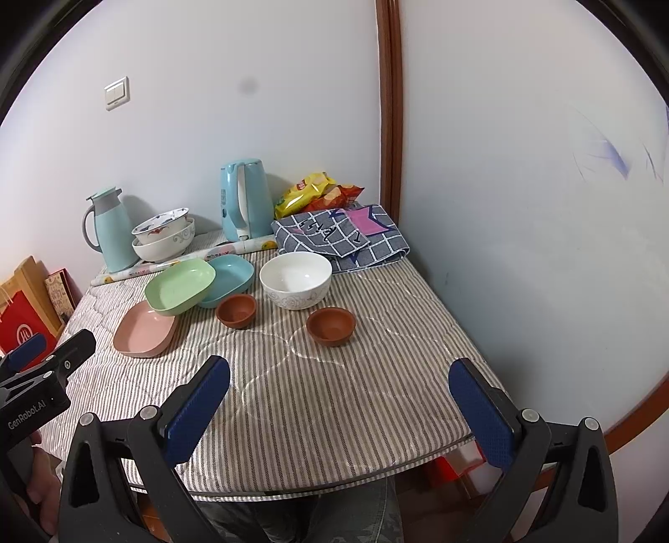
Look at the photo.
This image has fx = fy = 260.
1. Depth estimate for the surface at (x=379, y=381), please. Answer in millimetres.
about 325 millimetres
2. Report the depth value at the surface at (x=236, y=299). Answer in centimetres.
about 42.2 centimetres
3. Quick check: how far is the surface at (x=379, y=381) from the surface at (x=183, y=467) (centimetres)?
about 28.6 centimetres
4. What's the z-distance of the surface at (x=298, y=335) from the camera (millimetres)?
about 393 millimetres
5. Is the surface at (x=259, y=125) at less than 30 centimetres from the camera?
no
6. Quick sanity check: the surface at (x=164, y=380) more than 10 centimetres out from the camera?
yes
